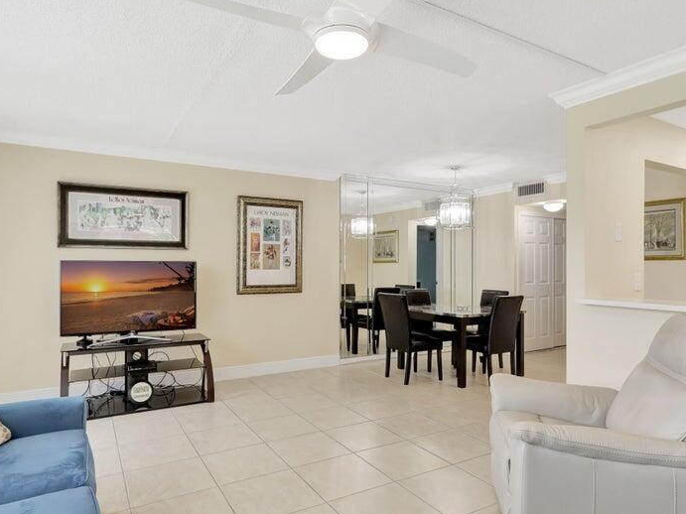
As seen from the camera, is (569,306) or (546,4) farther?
(569,306)

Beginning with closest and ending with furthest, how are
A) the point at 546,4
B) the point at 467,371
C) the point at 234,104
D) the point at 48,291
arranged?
the point at 546,4 → the point at 234,104 → the point at 48,291 → the point at 467,371

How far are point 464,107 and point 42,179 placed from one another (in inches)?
142

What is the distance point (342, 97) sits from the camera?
9.98 feet

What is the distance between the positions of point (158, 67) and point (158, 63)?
0.23ft

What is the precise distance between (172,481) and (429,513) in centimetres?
142

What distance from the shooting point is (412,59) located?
1911 mm

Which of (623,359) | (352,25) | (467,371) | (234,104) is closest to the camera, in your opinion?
(352,25)

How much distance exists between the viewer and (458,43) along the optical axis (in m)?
2.30

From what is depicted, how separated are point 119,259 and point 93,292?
507 millimetres

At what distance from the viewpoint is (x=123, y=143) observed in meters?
4.14

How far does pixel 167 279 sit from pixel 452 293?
4109 mm

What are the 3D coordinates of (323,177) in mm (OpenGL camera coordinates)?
(-238, 942, -5349)

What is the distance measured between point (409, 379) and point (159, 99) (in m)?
3.51

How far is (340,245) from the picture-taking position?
5488 mm

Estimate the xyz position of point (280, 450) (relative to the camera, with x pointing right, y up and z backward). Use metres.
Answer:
(-0.41, -1.27, -2.92)

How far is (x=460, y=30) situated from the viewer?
2.18 m

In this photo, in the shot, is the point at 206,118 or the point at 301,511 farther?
the point at 206,118

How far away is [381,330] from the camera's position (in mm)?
6270

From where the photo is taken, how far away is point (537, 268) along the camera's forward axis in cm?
643

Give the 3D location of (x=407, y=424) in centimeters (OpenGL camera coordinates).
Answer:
(49, -128, -341)

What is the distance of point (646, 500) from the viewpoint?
1.58 metres
